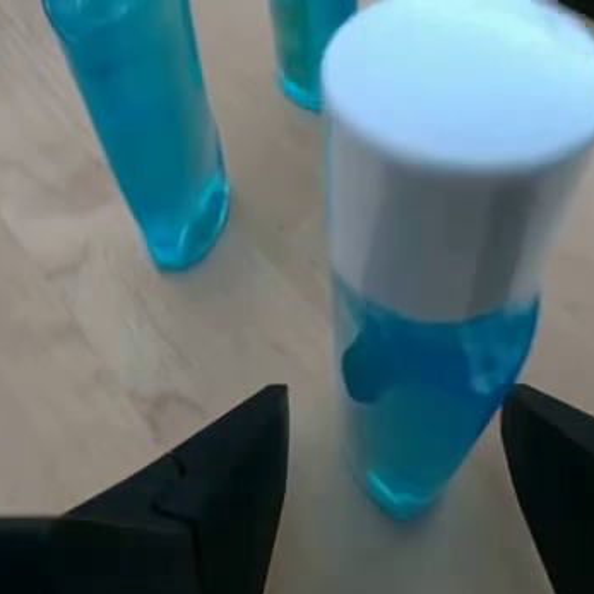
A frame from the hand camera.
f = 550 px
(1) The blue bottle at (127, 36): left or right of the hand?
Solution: left
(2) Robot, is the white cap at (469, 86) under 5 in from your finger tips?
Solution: yes
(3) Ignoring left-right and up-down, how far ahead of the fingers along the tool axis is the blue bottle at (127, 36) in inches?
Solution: 0.4 in
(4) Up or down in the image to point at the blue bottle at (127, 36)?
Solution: up
